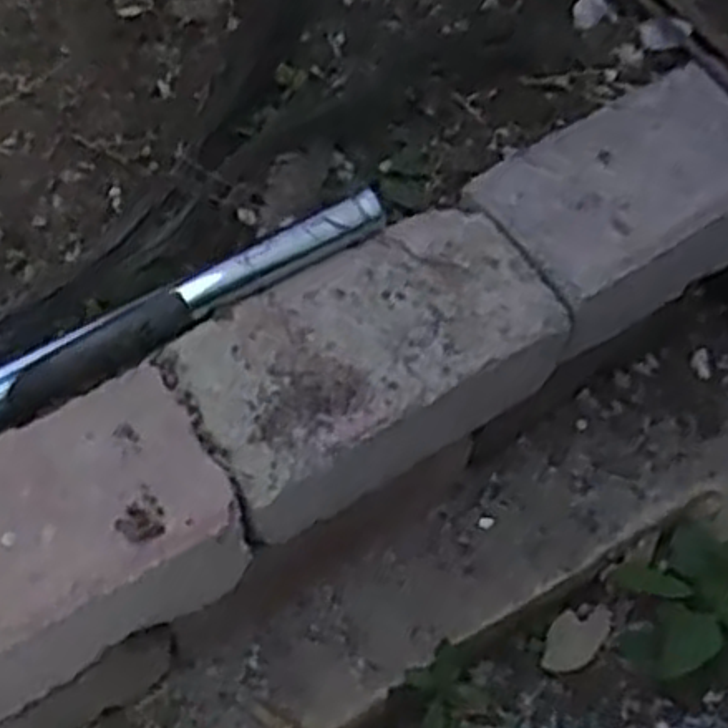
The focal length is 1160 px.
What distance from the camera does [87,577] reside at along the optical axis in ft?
1.744

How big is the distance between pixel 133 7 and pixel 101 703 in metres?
0.440

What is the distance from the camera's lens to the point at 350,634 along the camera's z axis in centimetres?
69.5

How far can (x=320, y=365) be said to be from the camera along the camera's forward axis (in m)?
0.609

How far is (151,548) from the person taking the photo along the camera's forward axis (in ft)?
1.770

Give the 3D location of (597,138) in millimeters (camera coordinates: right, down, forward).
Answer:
(140, -137, 712)

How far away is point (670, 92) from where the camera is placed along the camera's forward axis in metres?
0.741

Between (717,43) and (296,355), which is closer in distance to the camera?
(296,355)

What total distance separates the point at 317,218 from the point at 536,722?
0.350m

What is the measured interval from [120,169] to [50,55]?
10.4 centimetres

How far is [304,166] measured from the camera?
692mm

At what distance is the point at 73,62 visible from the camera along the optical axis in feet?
2.357

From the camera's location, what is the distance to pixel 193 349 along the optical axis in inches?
23.95

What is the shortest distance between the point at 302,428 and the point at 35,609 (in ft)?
0.517

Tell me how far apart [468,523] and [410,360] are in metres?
0.164

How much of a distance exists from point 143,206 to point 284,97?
158mm

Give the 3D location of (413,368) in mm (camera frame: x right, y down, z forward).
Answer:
(25, 2, 613)

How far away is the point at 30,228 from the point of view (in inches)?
25.67

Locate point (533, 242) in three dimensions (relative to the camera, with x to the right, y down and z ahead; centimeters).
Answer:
(9.4, -6.9, 66.3)
